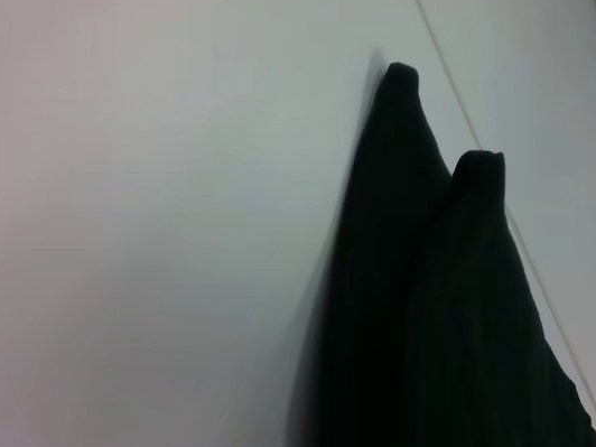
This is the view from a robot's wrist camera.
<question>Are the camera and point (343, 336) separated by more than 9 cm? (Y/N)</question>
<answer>Y</answer>
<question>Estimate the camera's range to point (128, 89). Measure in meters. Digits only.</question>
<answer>0.152</answer>
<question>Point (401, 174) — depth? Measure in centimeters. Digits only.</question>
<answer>25.7</answer>
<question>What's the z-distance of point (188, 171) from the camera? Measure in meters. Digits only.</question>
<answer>0.164</answer>
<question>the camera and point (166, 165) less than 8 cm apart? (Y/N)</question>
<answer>N</answer>
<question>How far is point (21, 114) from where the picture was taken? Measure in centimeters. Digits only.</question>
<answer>12.8</answer>
